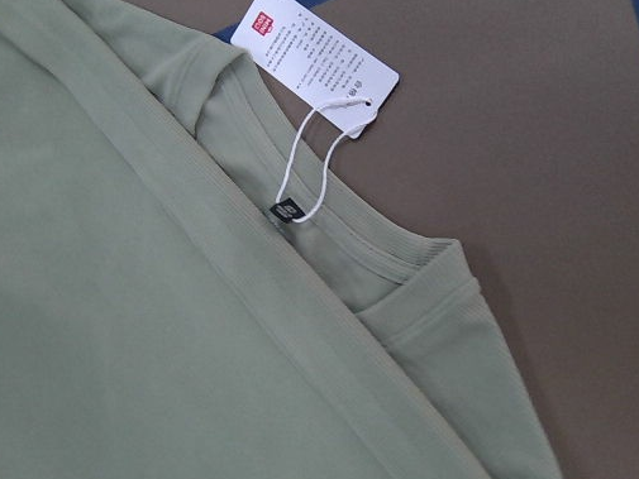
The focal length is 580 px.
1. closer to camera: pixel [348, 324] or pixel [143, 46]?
pixel [348, 324]
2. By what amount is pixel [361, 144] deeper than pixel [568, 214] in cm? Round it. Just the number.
4
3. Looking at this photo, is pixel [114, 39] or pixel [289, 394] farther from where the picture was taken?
pixel [114, 39]
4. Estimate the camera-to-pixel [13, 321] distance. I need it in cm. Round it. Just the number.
39
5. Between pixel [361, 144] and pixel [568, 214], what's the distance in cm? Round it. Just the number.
11
